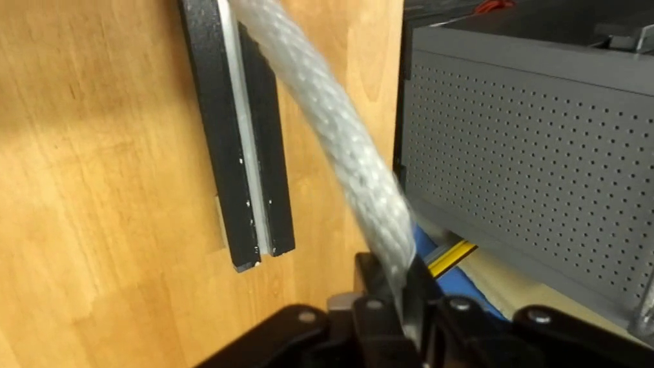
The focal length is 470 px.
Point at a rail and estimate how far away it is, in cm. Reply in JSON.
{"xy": [220, 130], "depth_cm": 39.7}
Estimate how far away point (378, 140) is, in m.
0.569
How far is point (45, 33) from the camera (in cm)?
35.5
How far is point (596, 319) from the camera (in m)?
1.059
